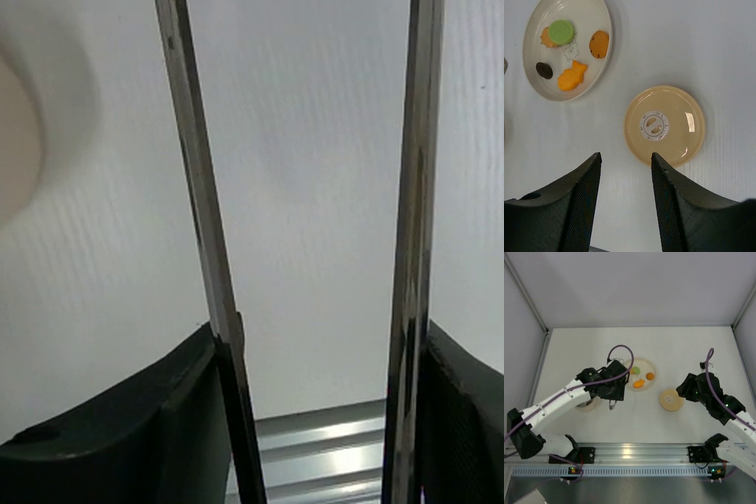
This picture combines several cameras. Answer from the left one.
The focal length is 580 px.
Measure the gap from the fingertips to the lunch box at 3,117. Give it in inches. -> 6.9 inches
